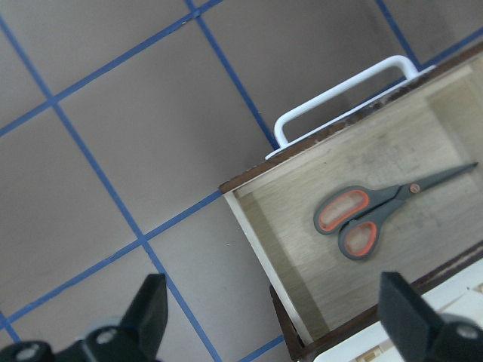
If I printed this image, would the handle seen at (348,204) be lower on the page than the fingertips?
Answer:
no
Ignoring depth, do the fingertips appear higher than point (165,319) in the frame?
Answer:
yes
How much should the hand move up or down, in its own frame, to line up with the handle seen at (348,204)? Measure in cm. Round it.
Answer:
4cm down
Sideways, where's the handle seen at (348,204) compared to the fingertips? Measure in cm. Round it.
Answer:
10cm right
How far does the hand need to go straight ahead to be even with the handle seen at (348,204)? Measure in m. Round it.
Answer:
approximately 0.24m
